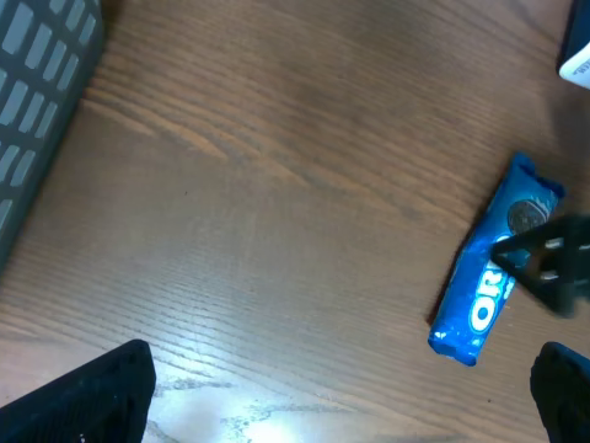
What's the sideways correction so the jaws line up with the grey basket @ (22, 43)?
A: left: 17.4cm B: right: 17.4cm
A
Determine the vertical component, in the gripper camera image, of the grey basket's offset from the gripper's pointing line.
A: up: 6.5cm B: down: 6.5cm
A
How far forward is the grey basket, measured from the fingertips along where the gripper points?
A: 16.6cm B: 4.4cm C: 32.4cm D: 8.6cm
A
